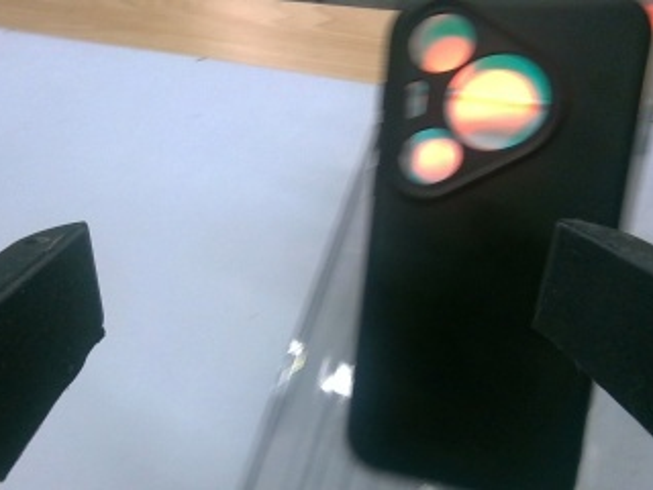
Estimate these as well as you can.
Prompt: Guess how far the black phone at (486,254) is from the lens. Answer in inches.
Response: 6.0 inches

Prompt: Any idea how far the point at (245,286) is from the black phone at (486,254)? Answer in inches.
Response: 4.6 inches

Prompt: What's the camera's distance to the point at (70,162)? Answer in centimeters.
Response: 27.6 centimeters

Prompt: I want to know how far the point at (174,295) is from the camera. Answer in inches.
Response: 8.7 inches

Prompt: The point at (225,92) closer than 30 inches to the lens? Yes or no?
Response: yes

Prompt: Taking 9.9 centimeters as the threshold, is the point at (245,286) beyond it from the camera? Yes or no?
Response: yes

